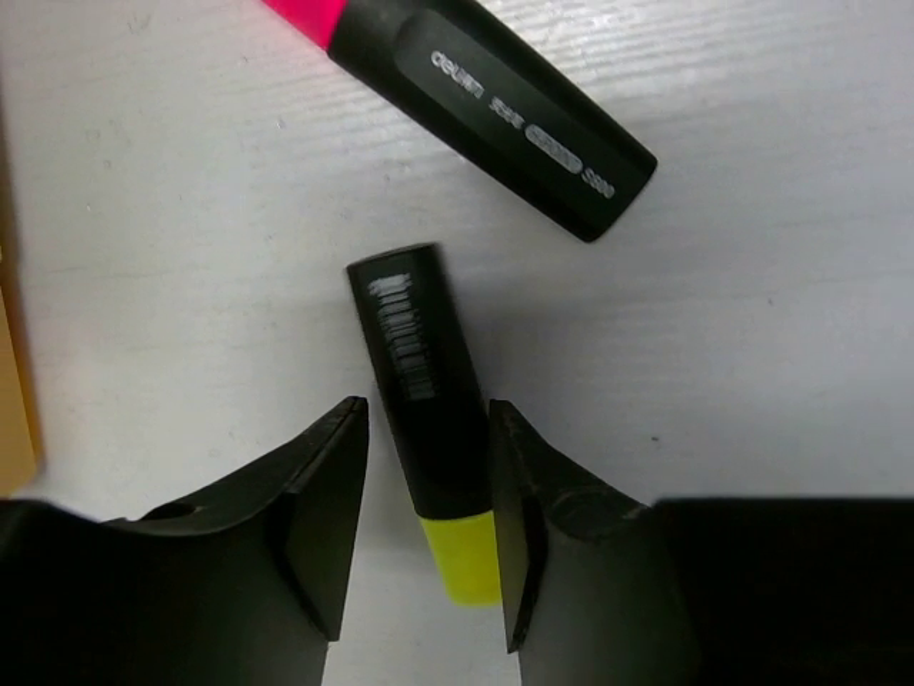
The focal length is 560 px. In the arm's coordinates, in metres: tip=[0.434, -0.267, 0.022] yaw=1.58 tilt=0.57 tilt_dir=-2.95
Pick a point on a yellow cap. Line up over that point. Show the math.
Yellow cap: at (464, 550)
Spot straight below the gripper: (426, 411)
Error right in the picture ~ 0.011 m
Error up in the picture ~ -0.040 m
Picture right, in the arm's axes = (cos(yaw), sin(yaw)) = (cos(1.58), sin(1.58)) = (-0.009, 1.000)
Picture up, in the arm's axes = (-sin(yaw), cos(yaw)) = (-1.000, -0.009)
Move = error right * picture right + error up * picture up = 0.011 * (-0.009, 1.000) + (-0.040) * (-1.000, -0.009) = (0.040, 0.011) m
New position = tip + move = (0.434, -0.267) + (0.040, 0.011) = (0.474, -0.256) m
Distance to move = sqrt(0.040**2 + 0.011**2) = 0.041 m
Lined up before moving (within 0.02 m)? 0.041 >= 0.02, so no
